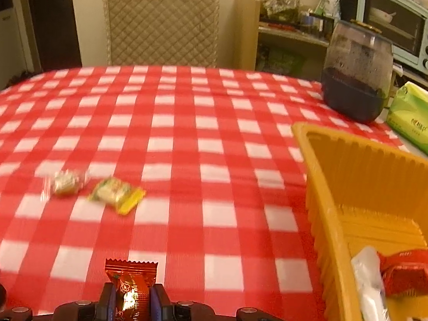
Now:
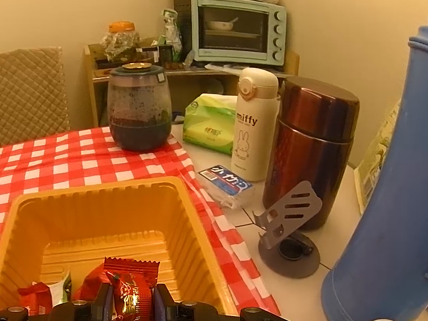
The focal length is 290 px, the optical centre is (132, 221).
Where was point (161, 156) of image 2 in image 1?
[378, 133]
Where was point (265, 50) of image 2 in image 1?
[417, 54]
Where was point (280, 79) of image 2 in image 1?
[426, 88]
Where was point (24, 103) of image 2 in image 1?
[169, 35]
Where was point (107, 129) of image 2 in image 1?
[306, 83]
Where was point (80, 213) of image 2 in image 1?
[363, 174]
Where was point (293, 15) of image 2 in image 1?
out of view
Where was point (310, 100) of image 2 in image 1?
out of view
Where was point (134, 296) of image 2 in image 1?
moved
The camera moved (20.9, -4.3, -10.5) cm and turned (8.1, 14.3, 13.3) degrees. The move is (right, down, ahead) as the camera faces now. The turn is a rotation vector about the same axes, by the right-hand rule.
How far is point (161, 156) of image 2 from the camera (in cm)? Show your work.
Match in image 1: (378, 133)
Lens distortion: too large to triangulate
Depth ≈ 53.0 cm
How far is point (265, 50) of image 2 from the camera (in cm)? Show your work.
Match in image 1: (417, 54)
Lens distortion: too large to triangulate
Depth ≈ 100.3 cm
